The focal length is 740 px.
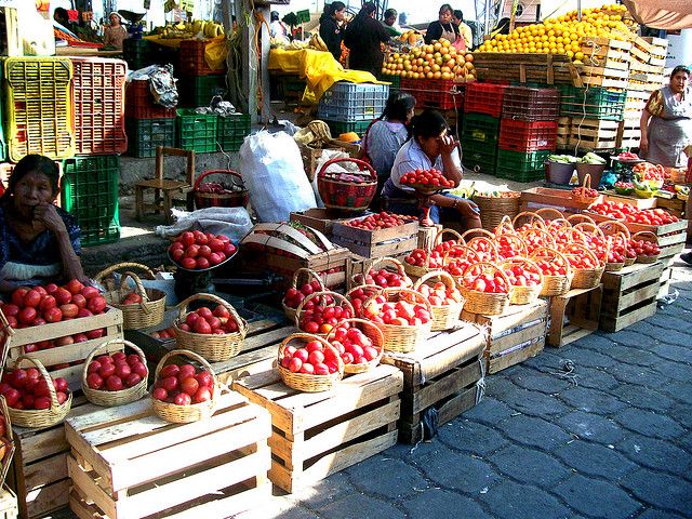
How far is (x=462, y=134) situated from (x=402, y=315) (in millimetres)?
8237

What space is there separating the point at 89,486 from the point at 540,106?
9378mm

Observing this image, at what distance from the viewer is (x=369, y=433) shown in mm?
4039

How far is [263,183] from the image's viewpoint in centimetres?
644

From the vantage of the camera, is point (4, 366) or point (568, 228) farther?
point (568, 228)

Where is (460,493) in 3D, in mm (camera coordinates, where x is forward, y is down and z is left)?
(3633, 1153, -562)

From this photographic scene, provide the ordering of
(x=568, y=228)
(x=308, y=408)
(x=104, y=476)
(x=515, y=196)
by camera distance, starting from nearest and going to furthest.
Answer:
(x=104, y=476) < (x=308, y=408) < (x=568, y=228) < (x=515, y=196)

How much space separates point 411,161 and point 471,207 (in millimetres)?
795

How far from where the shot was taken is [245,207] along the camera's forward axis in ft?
21.4

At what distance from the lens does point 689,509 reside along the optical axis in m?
3.62

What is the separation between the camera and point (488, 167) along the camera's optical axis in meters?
11.5

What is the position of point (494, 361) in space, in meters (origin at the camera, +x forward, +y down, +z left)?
(4.98, 0.69, -1.00)

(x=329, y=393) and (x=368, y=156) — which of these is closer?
(x=329, y=393)

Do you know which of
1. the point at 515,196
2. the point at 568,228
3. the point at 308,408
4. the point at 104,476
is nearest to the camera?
the point at 104,476

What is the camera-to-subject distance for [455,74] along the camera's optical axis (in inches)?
467

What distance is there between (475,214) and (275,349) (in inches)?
131

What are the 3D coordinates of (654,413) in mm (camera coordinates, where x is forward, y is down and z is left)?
(4625, 966, -1936)

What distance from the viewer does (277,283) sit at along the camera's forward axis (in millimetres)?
4941

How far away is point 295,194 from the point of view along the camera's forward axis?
21.5 feet

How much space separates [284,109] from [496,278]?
8873 mm

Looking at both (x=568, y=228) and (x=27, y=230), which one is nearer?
(x=27, y=230)

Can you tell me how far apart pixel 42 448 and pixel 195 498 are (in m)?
0.71

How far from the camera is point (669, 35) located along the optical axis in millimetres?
14570
